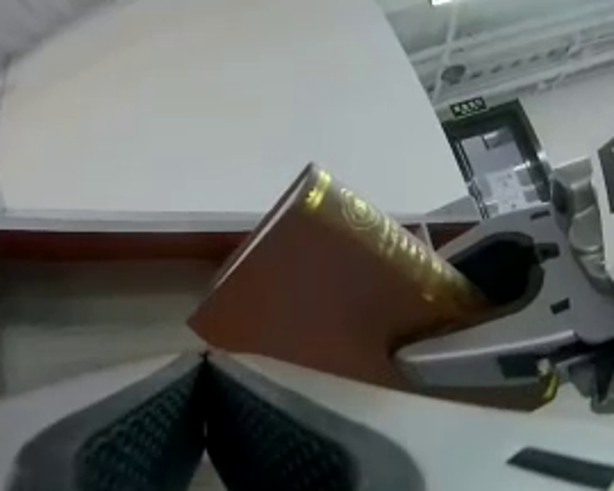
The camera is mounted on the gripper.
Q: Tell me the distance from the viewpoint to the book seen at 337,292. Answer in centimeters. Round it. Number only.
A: 20
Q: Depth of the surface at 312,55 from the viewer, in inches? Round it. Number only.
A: 40
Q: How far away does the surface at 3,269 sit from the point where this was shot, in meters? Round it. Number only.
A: 0.28
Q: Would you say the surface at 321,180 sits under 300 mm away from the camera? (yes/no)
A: Yes
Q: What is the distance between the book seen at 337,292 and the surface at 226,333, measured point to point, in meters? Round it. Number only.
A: 0.11
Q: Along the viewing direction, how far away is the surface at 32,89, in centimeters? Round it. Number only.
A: 126
